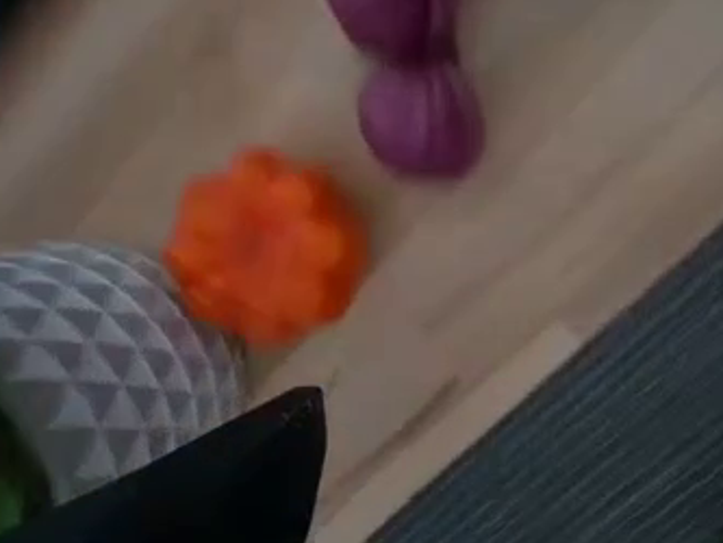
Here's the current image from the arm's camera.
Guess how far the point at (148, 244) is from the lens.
Looks like 34.4cm.

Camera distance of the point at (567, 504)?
That's 31.2cm.

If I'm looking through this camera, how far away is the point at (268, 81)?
It's about 31.5cm away.

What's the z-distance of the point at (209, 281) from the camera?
I'd estimate 27.3cm.

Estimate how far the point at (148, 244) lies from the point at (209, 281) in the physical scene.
~8.4cm

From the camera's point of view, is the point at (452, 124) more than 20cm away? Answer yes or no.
yes

